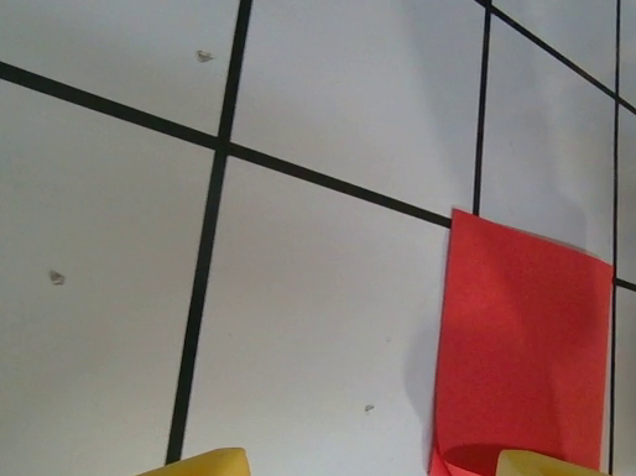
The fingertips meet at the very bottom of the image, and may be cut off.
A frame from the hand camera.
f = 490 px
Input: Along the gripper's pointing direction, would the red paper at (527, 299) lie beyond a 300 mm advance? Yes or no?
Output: No.
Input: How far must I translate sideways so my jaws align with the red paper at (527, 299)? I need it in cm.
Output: 6.6 cm right.
